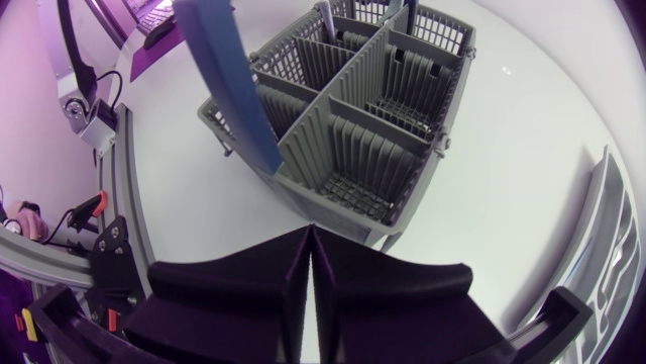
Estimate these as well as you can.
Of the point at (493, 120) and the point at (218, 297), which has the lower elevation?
The point at (493, 120).
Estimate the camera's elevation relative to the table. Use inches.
8.6 inches.
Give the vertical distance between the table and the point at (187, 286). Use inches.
7.2 inches.
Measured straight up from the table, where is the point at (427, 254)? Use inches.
0.0 inches.
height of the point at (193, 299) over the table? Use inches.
7.1 inches.
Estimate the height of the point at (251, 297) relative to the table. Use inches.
7.0 inches.
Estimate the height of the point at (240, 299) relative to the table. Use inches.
7.0 inches.
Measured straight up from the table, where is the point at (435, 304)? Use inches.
6.8 inches.
